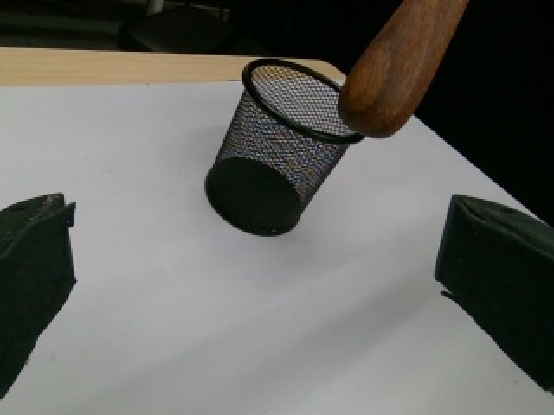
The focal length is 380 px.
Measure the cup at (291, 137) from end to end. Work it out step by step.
True span: about 12.6 cm
Endpoints: (258, 233), (314, 71)
Span in the image = sqrt((314 - 258)^2 + (233 - 71)^2) = 171 px
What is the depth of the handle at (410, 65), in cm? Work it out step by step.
True span: about 2.7 cm
Endpoints: (373, 43), (432, 79)
Span in the image = sqrt((432 - 373)^2 + (79 - 43)^2) = 69 px
Depth = focal length * true span / span in the image = 380 * 2.7 / 69 = 14.9 cm
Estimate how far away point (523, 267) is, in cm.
7.0
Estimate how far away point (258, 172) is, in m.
0.25
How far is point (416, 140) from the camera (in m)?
0.50
